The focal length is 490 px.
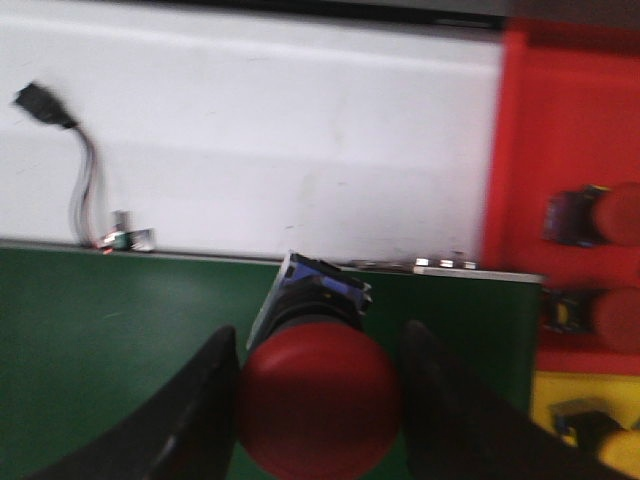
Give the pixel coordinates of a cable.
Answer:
[85, 195]

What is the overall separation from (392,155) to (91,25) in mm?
237

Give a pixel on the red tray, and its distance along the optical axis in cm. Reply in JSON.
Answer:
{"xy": [560, 120], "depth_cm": 35.8}

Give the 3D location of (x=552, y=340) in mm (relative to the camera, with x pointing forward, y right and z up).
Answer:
(330, 156, -74)

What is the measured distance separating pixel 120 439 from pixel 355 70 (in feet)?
1.081

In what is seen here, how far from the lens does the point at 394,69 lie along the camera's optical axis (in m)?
0.361

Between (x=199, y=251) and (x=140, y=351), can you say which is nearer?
(x=140, y=351)

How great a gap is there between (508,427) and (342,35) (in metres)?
0.336

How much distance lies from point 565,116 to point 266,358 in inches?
13.40

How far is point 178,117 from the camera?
357 mm

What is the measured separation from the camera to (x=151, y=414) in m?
0.077

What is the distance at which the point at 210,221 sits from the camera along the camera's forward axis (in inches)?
13.88

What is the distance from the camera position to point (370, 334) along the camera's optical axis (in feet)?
0.930

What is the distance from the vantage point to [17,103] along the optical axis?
1.133 ft

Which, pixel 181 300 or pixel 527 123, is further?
pixel 527 123

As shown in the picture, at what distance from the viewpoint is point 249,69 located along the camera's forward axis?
360 mm

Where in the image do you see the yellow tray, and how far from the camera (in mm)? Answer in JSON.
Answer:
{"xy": [557, 393], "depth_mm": 347}

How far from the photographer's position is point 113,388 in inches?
11.04

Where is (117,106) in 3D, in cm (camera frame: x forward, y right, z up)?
(35.7, -14.3, 8.8)

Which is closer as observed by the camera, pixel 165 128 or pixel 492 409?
pixel 492 409

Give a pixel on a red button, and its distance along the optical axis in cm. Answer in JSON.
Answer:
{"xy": [320, 405], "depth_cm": 9.3}
